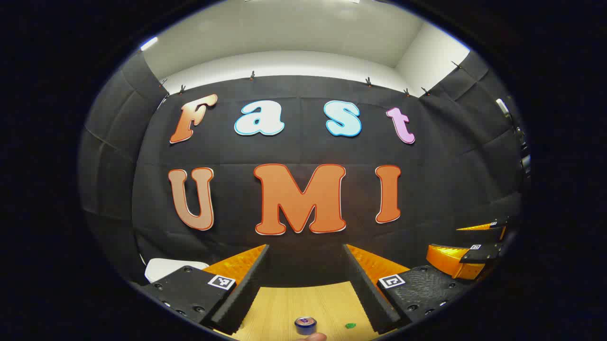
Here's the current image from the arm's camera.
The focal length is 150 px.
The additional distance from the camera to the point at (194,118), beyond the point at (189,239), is 15.2 cm.
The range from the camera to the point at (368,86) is 80.3 cm.
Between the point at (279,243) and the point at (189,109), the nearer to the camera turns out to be the point at (279,243).
